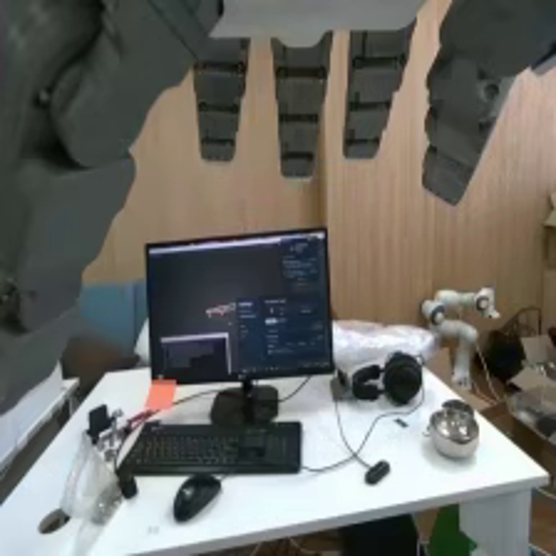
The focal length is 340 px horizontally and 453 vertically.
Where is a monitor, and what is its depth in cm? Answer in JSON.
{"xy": [244, 309], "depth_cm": 101.2}
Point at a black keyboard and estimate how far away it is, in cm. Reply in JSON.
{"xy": [274, 448], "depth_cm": 84.2}
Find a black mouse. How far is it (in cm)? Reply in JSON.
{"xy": [197, 490], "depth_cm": 70.4}
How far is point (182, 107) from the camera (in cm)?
259.3
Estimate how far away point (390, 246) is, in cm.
266.3
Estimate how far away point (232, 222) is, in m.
2.719
